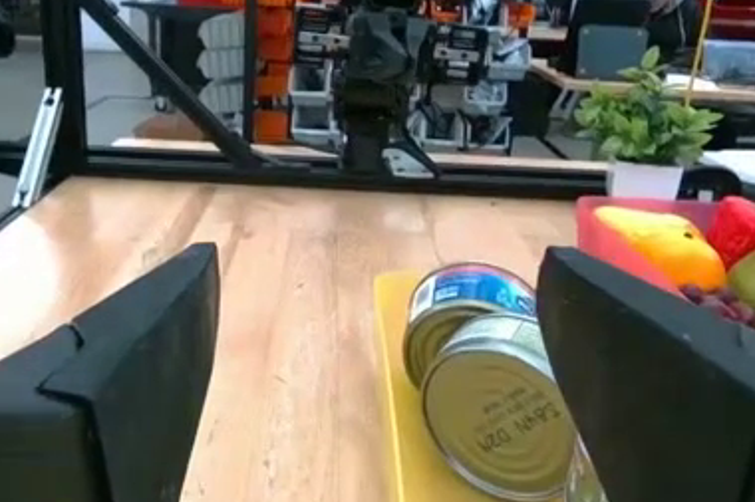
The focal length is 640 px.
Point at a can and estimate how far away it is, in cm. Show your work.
Position in the image: (465, 292)
Edge pixels: (403, 342), (514, 275)
Size in the image = sqrt((514 - 403)^2 + (342 - 275)^2) = 130 px
True size: about 7.7 cm
Depth = focal length * true size / size in the image = 640 * 7.7 / 130 = 37.9 cm
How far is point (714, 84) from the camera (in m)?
2.238
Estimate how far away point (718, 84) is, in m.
2.246
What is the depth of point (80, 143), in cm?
77.4
